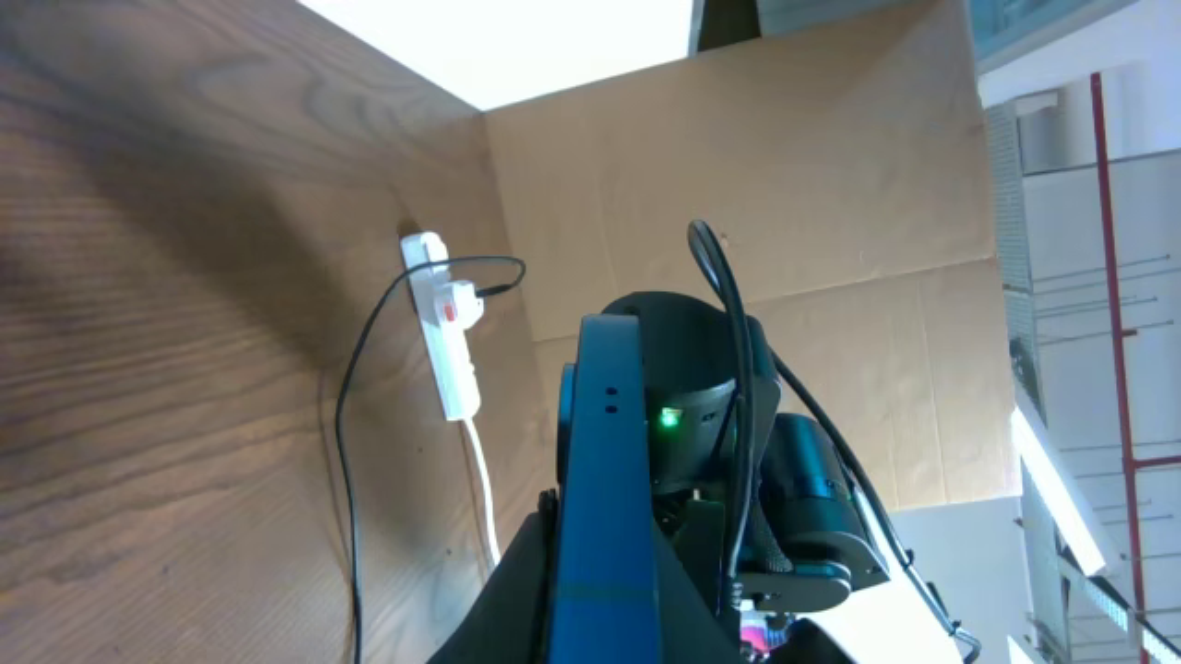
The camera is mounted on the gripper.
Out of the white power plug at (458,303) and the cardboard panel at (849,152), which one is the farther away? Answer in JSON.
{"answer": "cardboard panel"}

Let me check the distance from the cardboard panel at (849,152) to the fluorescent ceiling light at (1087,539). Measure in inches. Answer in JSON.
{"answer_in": 97.4}

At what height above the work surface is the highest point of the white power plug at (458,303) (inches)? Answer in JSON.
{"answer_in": 2.2}

